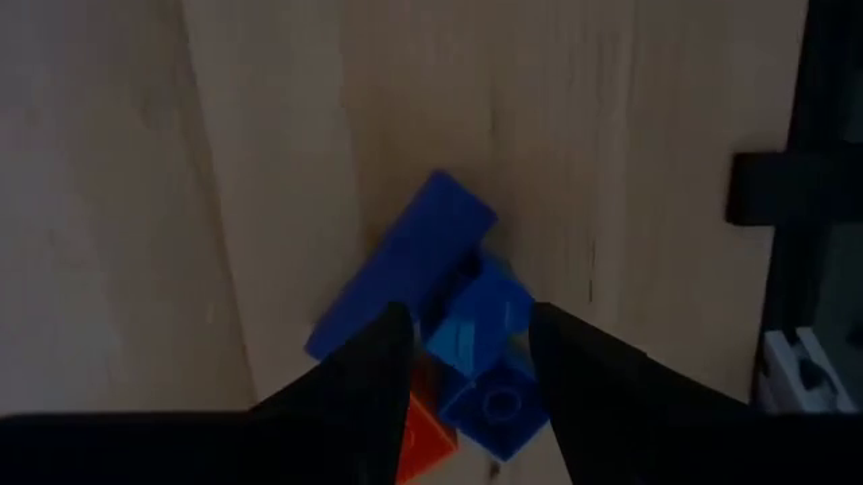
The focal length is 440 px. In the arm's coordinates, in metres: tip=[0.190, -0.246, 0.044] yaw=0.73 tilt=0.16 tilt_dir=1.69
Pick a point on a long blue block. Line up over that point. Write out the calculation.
Long blue block: at (401, 264)
Going straight down, the gripper lands at: (463, 298)
Offset right in the picture ≈ -0.018 m
Offset up in the picture ≈ 0.008 m
Picture right, in the arm's axes = (cos(yaw), sin(yaw)) = (cos(0.73), sin(0.73)) = (0.745, 0.667)
Picture up, in the arm's axes = (-sin(yaw), cos(yaw)) = (-0.667, 0.745)
Move = offset right × picture right + offset up × picture up = -0.018 × (0.745, 0.667) + 0.008 × (-0.667, 0.745) = (-0.019, -0.006) m
Goal = tip + move = (0.190, -0.246) + (-0.019, -0.006) = (0.171, -0.252) m
Distance to move = √((-0.019)² + (-0.006)²) = 0.01992 m
Lined up already (within 0.02 m)? 0.01992 < 0.02, so yes
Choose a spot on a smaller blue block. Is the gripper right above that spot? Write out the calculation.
Smaller blue block: at (492, 406)
Going straight down, the gripper lands at: (463, 298)
Offset right in the picture ≈ 0.011 m
Offset up in the picture ≈ -0.041 m
Picture right, in the arm's axes = (cos(yaw), sin(yaw)) = (cos(0.73), sin(0.73)) = (0.745, 0.667)
Picture up, in the arm's axes = (-sin(yaw), cos(yaw)) = (-0.667, 0.745)
Move = offset right × picture right + offset up × picture up = 0.011 × (0.745, 0.667) + (-0.041) × (-0.667, 0.745) = (0.036, -0.023) m
Goal = tip + move = (0.190, -0.246) + (0.036, -0.023) = (0.226, -0.269) m
Distance to move = √(0.036² + (-0.023)²) = 0.043 m
Lined up (within 0.02 m)? 0.043 ≥ 0.02, so no
